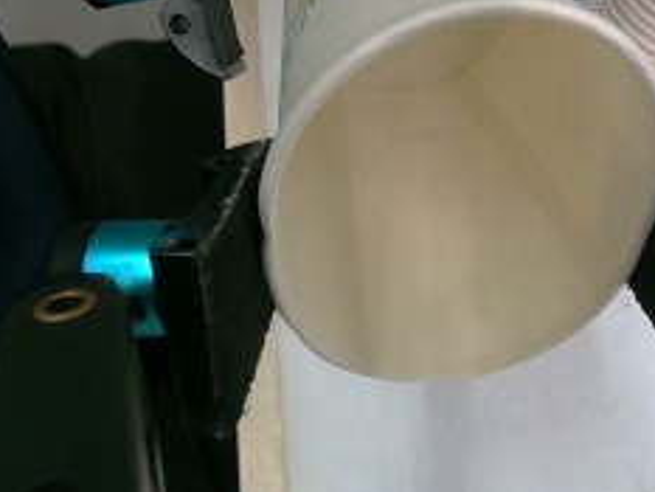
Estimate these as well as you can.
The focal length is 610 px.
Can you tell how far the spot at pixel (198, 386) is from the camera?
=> 8.3 cm.
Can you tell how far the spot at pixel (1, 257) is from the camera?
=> 29.7 cm.
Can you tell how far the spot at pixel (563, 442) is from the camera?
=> 19.0 cm.
